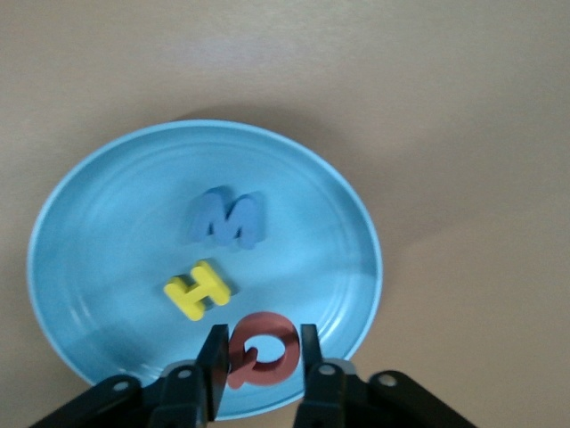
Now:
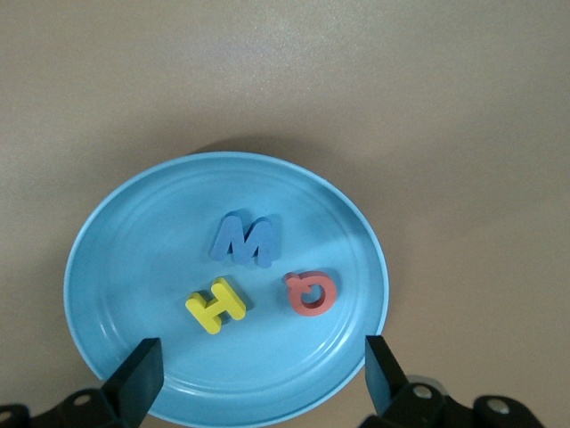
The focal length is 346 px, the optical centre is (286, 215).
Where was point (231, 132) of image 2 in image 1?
[209, 100]
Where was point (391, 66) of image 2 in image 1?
[386, 26]
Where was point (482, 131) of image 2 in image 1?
[483, 101]
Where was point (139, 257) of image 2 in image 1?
[112, 239]
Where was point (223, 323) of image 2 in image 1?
[206, 309]
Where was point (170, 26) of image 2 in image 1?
out of view
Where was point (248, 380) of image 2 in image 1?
hidden
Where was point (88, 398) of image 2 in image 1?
on the gripper
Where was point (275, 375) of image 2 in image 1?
hidden
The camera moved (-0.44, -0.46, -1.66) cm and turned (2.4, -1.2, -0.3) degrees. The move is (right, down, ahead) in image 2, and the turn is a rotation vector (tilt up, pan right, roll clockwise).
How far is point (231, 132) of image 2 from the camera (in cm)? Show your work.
Same point in image 1: (209, 100)
Lens distortion: small
Corrected for the turn = (209, 100) rotated by (-2.4, 1.2, 0.3) degrees = (218, 116)
Shift in y = 116 - 132 = -16 px
Pixels from centre = 116 - 215 = -99 px
Depth = (focal length × move down - pixels from centre × move ahead) / shift = (346 × (-0.46) - (-99) × (-1.66)) / (-16) = (-159.16 - 164.34) / (-16) = -323.5 / (-16) = 20.2 cm
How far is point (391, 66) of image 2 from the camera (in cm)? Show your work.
Same point in image 1: (386, 26)
Lens distortion: small
Corrected for the turn = (386, 26) rotated by (-2.4, 1.2, 0.3) degrees = (393, 44)
Shift in y = 44 - 66 = -22 px
Pixels from centre = 44 - 215 = -171 px
Depth = (focal length × move down - pixels from centre × move ahead) / shift = (346 × (-0.46) - (-171) × (-1.66)) / (-22) = (-159.16 - 283.86) / (-22) = -443.02 / (-22) = 20.1 cm
